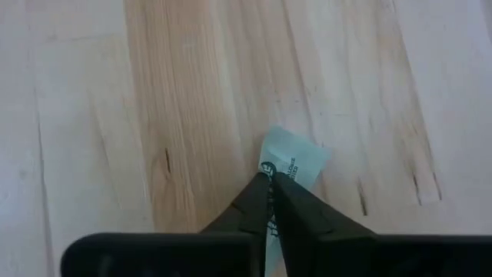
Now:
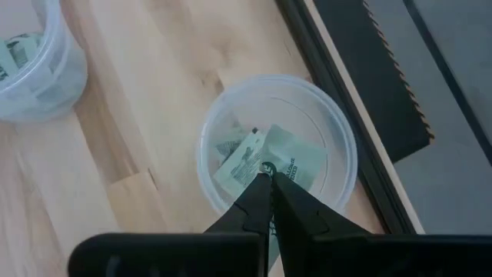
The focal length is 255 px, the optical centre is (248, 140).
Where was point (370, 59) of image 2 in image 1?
out of view
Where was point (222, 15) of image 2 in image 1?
out of view
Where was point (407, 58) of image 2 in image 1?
out of view
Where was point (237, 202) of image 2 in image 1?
on the gripper
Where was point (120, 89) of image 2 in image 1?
out of view
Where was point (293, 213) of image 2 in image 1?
on the gripper
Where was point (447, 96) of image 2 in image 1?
out of view
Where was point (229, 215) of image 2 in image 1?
on the gripper
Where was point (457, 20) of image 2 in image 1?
out of view
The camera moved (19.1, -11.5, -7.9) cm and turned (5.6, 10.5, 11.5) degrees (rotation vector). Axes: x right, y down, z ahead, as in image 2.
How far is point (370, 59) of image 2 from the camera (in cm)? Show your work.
Match in image 1: out of view, so can't triangulate
Depth by eye ≈ 29.9 cm
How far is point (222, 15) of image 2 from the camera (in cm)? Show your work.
Match in image 1: out of view, so can't triangulate
Depth by eye ≈ 26.6 cm
